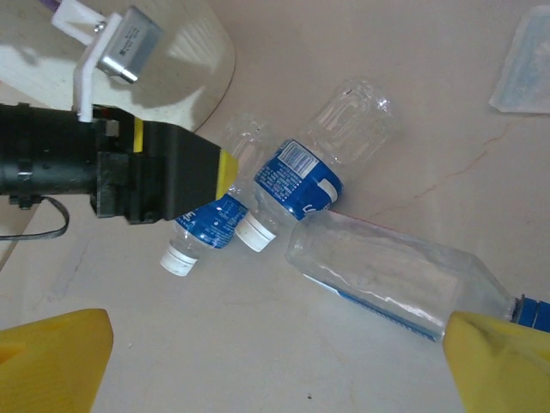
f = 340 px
The lateral shift required before the jaws line up with the blue cap located at column 534, row 316 is 131 mm to the right.
With the gripper as reference, the white cap located at column 251, row 231 sits to the left.
To bring the tool in line with the labelled bottle located at column 204, row 228, nudge it left.
In this image, the depth of the labelled bottle located at column 204, row 228 is roughly 296 mm.
The approach depth from the fingertips to the white cap located at column 251, row 231 is about 166 mm.
Ignoring sideways offset, the blue cap located at column 534, row 316 is ahead of the fingertips along the tool axis by 59 mm.
